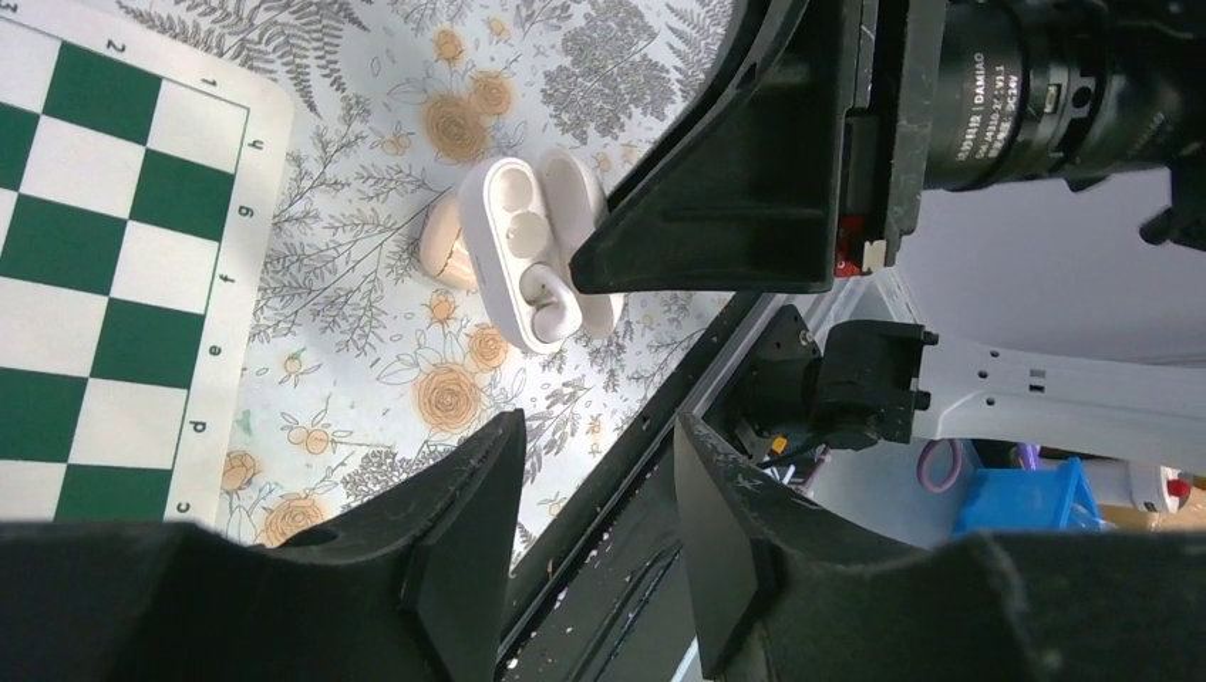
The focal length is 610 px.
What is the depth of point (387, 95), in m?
0.366
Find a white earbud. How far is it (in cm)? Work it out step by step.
Position in the image: (546, 291)
Edge pixels: (533, 265), (564, 336)
Size in the image = √((564 − 533)² + (336 − 265)²) = 77 px
True size ≈ 2.6 cm
Distance = focal length × true size ÷ size in the image = 610 × 2.6 ÷ 77 = 20.6 cm
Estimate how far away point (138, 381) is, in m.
0.275
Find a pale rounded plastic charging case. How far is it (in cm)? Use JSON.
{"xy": [534, 209], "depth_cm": 20.0}
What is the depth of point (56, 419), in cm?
25.7
